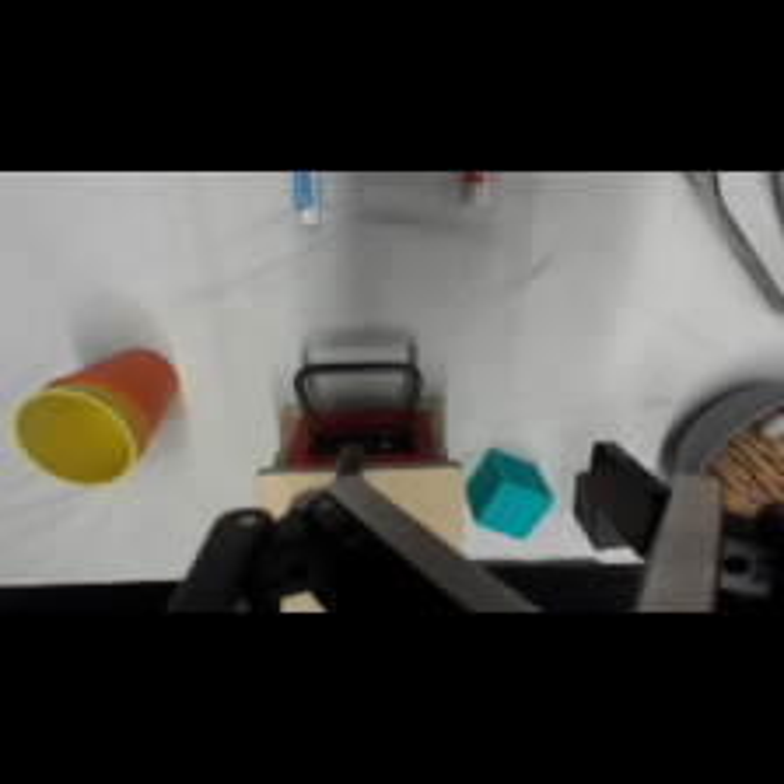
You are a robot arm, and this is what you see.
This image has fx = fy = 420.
Would you mind estimating how wide the teal block at <509, 495> is? approximately 7.3 cm
I want to know how far the teal block at <509, 495> is from the camera. approximately 40.3 cm
